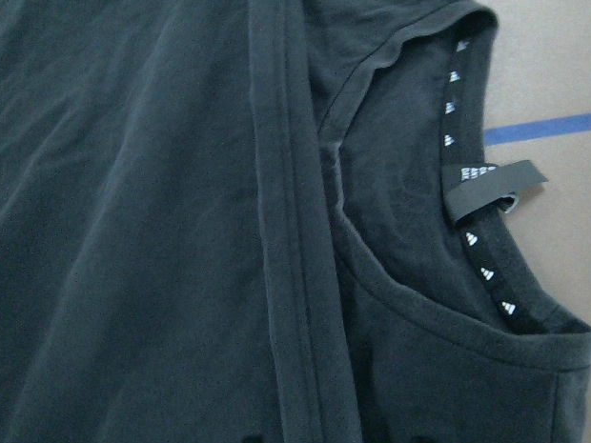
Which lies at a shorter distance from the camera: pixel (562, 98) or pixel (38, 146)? pixel (562, 98)
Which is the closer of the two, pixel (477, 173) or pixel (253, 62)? pixel (477, 173)
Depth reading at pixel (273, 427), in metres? ~0.224 m
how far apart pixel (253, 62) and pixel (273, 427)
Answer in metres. ~0.211 m
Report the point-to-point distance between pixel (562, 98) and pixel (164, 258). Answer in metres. ~0.243 m
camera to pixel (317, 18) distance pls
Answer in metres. ~0.288 m
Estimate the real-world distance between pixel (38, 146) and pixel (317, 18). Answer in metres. ~0.212 m
